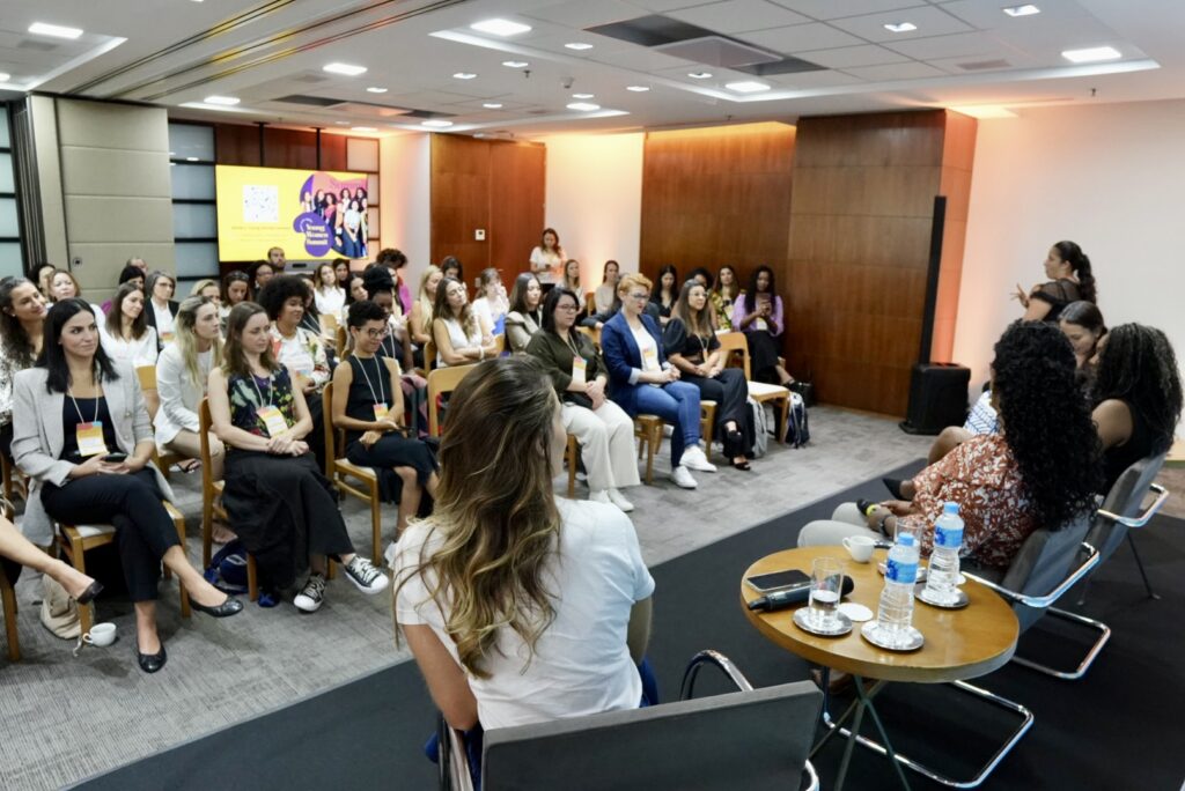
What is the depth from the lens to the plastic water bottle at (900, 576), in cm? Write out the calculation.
Edge pixels: (900, 533), (901, 651)
Actual span parallel to the image plane: about 30.6 cm
Apparent span = sqrt((901 - 900)^2 + (651 - 533)^2) = 118 px
Focal length: about 810 px
Distance = focal length * actual span / apparent span = 810 * 30.6 / 118 = 210.1 cm
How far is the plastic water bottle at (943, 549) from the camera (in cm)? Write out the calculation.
Edge pixels: (945, 502), (945, 608)
Actual span parallel to the image plane: about 30.5 cm
Apparent span = 608 - 502 = 106 px
Distance = focal length * actual span / apparent span = 810 * 30.5 / 106 = 233.1 cm
